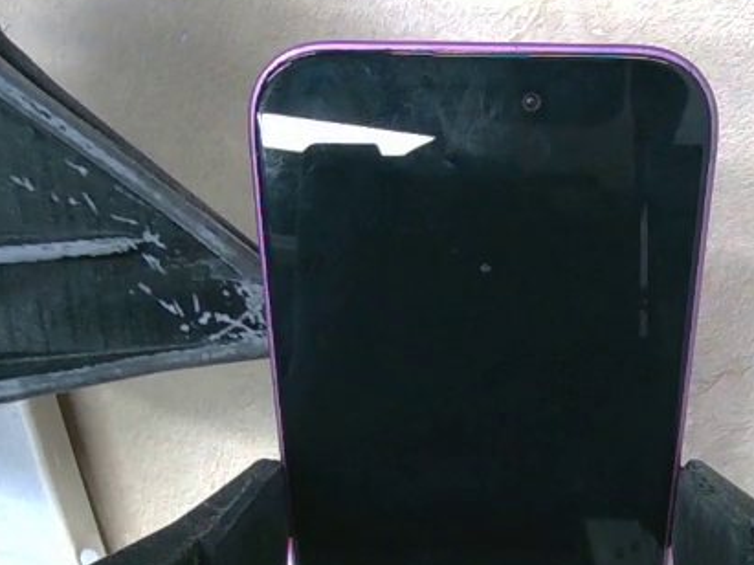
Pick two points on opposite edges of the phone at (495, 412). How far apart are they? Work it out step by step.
Real size ≈ 7.0 cm
Endpoints: (277, 410), (681, 415)
Size in the image = √((681 − 277)² + (415 − 410)²) = 404 px
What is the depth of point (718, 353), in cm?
17.2
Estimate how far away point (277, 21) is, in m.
0.191
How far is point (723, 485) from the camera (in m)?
0.128
